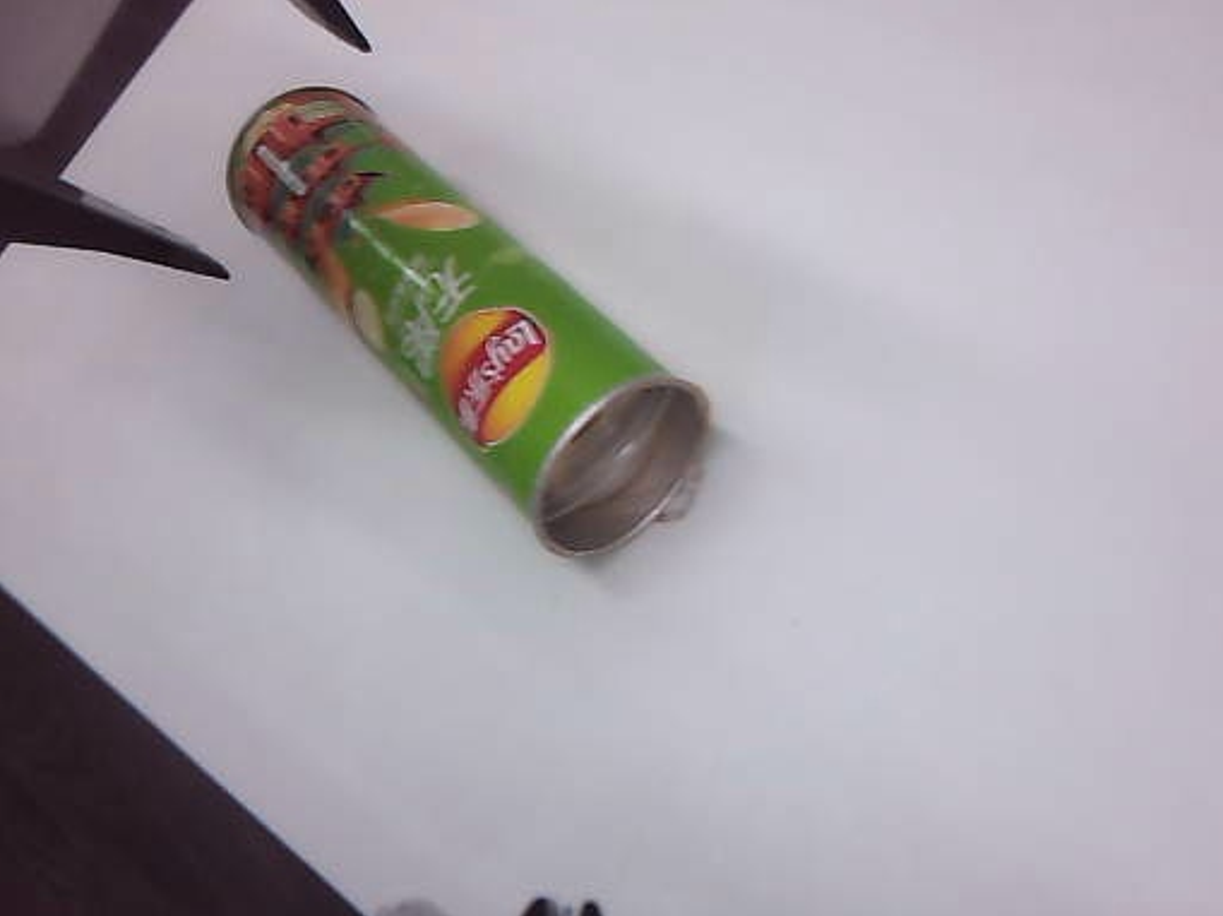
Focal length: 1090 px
[request] Depth estimate for the green chip canister, please. (Unit: millimeters)
[reply] 321 millimeters
[request] Determine whether the green chip canister is wider than 40 millimeters. Return a boolean.
[reply] True
